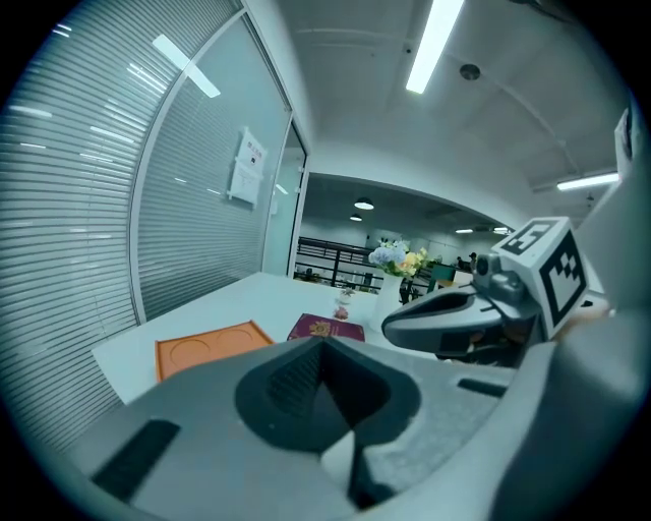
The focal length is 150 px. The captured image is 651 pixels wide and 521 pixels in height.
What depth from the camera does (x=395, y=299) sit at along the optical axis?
543mm

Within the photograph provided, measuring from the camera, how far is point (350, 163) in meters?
2.244

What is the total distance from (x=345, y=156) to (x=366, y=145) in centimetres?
43.0

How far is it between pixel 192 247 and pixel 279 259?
4.751 feet

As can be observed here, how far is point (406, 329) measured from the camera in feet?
0.391

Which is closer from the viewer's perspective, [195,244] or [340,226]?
[195,244]

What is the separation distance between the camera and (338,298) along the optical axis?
0.843 meters

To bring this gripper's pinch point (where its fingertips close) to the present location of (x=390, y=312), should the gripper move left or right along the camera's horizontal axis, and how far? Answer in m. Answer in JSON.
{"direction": "right", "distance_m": 0.248}

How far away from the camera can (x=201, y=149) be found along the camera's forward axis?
528 mm

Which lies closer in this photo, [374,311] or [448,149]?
[374,311]

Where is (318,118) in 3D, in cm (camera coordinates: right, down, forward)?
(-7.0, -240.9, 204.9)

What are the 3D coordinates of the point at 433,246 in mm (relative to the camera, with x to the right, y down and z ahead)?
(3655, -452, 4415)

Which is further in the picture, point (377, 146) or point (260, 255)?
point (377, 146)

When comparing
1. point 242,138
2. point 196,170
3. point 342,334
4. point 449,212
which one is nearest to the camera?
point 342,334

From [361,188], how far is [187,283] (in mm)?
4731

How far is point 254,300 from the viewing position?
642mm

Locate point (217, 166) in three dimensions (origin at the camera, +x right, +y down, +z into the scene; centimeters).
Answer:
(-57.8, -51.6, 66.3)

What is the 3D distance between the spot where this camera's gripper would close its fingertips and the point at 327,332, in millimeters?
374

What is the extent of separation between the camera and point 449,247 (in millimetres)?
4351

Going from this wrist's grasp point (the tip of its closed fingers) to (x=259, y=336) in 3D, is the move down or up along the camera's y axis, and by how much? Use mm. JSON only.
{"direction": "down", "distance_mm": 131}

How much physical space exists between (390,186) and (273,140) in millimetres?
1957

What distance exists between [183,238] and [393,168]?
9.156 feet

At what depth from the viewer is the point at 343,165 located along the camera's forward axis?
2261 millimetres

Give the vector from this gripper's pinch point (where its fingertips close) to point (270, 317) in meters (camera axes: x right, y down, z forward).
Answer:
(-0.206, 0.162, 0.427)

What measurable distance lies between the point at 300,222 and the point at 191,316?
212.7 centimetres

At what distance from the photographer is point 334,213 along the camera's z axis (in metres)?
4.635

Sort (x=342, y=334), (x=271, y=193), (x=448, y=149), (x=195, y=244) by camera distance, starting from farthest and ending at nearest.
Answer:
(x=448, y=149) → (x=271, y=193) → (x=195, y=244) → (x=342, y=334)
